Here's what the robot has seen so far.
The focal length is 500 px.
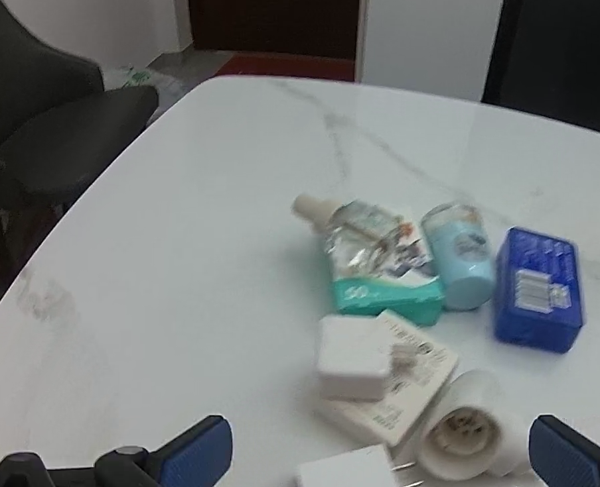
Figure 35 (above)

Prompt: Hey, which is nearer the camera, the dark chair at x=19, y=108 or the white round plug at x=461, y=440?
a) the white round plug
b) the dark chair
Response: a

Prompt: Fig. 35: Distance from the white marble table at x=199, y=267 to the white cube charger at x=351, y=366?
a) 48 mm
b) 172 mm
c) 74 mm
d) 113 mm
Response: b

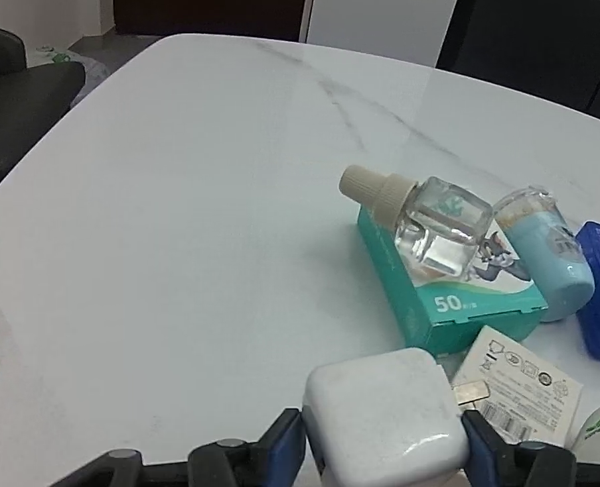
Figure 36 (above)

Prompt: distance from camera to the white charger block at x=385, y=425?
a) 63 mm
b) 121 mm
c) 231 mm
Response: b

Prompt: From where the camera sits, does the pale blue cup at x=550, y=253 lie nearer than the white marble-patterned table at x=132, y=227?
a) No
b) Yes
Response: b

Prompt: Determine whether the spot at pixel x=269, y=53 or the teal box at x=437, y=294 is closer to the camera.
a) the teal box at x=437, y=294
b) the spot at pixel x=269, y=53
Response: a

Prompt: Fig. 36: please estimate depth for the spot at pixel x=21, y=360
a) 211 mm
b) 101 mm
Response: a

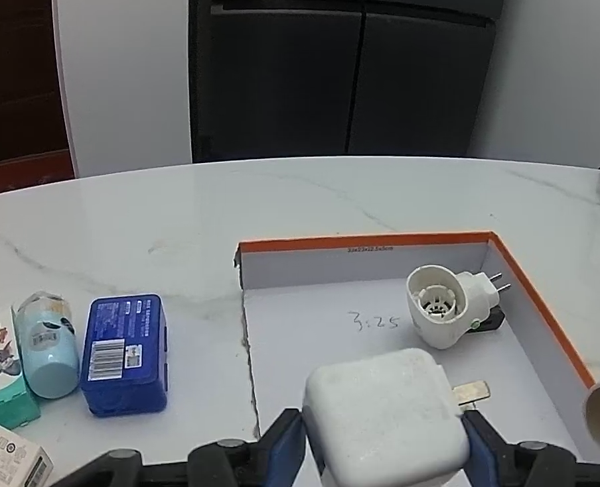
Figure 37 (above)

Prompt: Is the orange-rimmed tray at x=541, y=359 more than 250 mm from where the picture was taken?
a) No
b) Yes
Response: b

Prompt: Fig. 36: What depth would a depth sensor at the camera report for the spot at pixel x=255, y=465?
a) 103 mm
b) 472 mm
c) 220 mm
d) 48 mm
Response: a

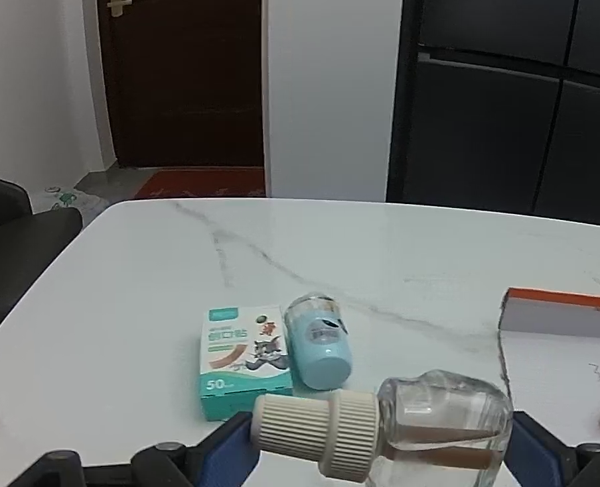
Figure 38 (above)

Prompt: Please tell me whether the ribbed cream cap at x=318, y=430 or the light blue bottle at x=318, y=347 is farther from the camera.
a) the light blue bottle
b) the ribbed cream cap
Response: a

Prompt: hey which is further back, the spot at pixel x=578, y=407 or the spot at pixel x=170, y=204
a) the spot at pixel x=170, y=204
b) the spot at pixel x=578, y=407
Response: a

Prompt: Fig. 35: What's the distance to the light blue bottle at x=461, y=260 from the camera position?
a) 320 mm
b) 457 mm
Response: a

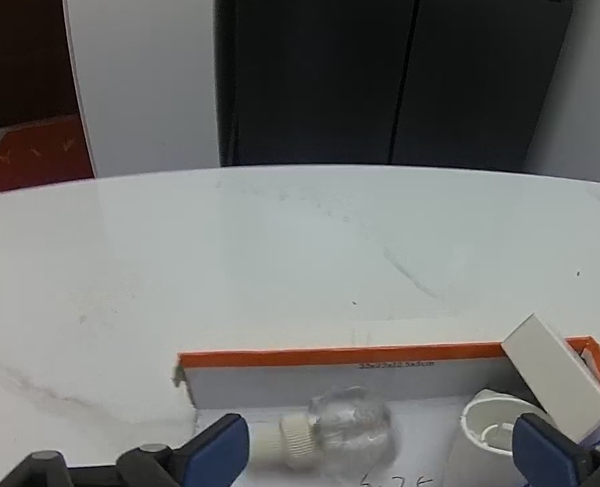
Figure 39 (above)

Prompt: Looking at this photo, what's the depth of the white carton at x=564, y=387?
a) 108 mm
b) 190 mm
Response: b

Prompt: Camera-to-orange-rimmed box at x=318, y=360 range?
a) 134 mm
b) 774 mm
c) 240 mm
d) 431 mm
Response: c

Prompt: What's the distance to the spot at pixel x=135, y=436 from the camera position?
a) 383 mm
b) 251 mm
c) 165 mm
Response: b

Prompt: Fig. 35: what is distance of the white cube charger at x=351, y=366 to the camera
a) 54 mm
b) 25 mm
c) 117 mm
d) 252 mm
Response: d

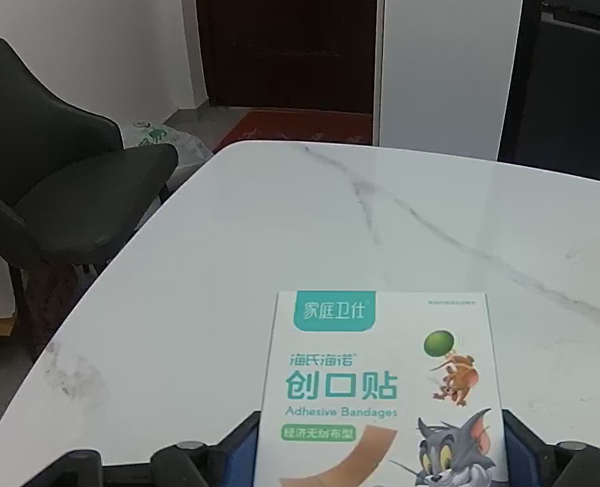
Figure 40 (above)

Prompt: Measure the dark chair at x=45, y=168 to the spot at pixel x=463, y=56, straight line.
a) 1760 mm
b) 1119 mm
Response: b

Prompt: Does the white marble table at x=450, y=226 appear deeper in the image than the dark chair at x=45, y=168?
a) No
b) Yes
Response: a

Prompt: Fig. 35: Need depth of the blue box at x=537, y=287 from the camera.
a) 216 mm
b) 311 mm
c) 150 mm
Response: b

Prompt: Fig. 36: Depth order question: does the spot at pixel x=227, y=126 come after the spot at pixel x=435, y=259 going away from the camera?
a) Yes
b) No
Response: a

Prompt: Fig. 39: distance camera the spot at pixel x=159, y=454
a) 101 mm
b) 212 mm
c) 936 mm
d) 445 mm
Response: a

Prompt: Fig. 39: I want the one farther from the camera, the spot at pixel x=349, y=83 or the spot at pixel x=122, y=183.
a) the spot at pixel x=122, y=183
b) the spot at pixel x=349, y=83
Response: b

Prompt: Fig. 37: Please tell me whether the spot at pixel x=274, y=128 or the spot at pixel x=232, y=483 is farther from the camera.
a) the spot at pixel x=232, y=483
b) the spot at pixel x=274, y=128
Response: b

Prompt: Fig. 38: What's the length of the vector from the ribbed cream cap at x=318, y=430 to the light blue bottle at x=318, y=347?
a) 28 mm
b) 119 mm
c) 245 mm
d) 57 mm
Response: c

